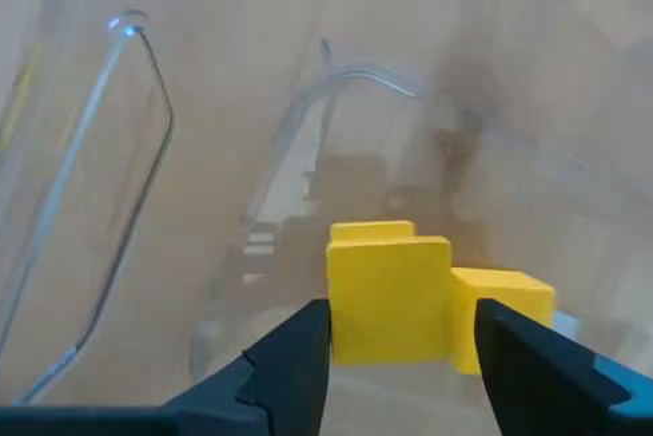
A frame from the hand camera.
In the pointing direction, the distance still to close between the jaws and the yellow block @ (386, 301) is 1 cm.
